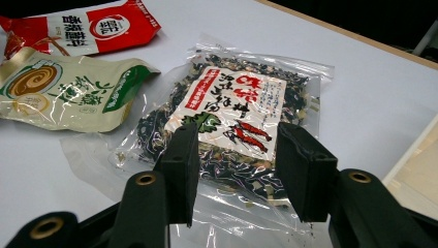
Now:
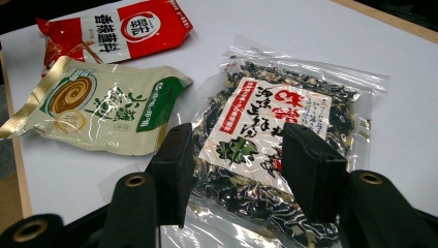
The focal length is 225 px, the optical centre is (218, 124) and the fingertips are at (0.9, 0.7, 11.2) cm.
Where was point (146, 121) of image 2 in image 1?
[112, 102]
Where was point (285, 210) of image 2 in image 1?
[246, 168]
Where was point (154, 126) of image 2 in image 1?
[120, 105]
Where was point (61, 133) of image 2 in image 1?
[20, 115]
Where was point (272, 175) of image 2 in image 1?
[233, 141]
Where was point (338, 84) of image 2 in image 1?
[292, 71]
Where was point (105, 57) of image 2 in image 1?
[72, 50]
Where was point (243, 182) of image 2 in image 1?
[206, 148]
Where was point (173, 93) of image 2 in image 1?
[139, 78]
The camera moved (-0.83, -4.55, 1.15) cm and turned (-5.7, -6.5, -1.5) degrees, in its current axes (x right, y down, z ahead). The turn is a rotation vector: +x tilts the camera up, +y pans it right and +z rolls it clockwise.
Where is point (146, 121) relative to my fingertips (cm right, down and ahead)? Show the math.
In image 1: (112, 102)
Lens distortion: small
Without the rotation = (112, 102) rotated by (5.7, 6.5, 1.5) degrees = (141, 78)
Disparity in y = 78 − 121 = -43 px
Pixels from centre = 78 − 124 = -46 px
Depth = (focal length × move down − pixels from centre × move ahead) ÷ disparity = (225 × (-4.55) − (-46) × 1.15) ÷ (-43) = (-1023.75 − (-52.9)) ÷ (-43) = -970.85 ÷ (-43) = 22.6 cm
Right of the camera = (x − centre x) × depth ÷ focal length = (146 − 218) × 22.6 ÷ 225 = -7.2 cm
Down from the camera = (y − centre y) × depth ÷ focal length = (121 − 124) × 22.6 ÷ 225 = -0.3 cm
From the fingertips = (right, down, depth) − fingertips = (-7.2, -0.3, 22.6) − (0.9, 0.7, 11.2) = (-8.1, -1.0, 11.4) cm
Between the fingers? no
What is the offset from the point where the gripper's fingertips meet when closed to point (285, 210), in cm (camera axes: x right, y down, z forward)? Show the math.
In image 1: (246, 168)
Lens distortion: small
Without the rotation = (246, 168) rotated by (5.7, 6.5, 1.5) degrees = (271, 147)
Disparity in y = 147 − 210 = -63 px
Pixels from centre = 147 − 124 = 23 px
Depth = (focal length × move down − pixels from centre × move ahead) ÷ disparity = (225 × (-4.55) − 23 × 1.15) ÷ (-63) = (-1023.75 − 26.45) ÷ (-63) = -1050.2 ÷ (-63) = 16.7 cm
Right of the camera = (x − centre x) × depth ÷ focal length = (285 − 218) × 16.7 ÷ 225 = 5.0 cm
Down from the camera = (y − centre y) × depth ÷ focal length = (210 − 124) × 16.7 ÷ 225 = 6.4 cm
From the fingertips = (right, down, depth) − fingertips = (5.0, 6.4, 16.7) − (0.9, 0.7, 11.2) = (4.1, 5.7, 5.5) cm
Between the fingers? no
